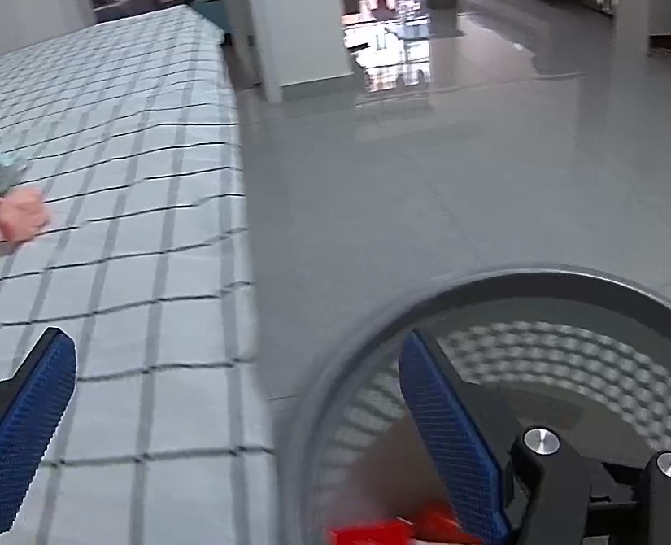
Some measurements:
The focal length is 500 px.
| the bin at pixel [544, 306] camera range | 29 cm |
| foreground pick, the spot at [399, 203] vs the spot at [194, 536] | the spot at [194, 536] |
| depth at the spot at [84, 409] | 20 cm |
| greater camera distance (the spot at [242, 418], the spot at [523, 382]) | the spot at [523, 382] |
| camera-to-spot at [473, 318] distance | 30 cm |
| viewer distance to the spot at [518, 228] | 147 cm |
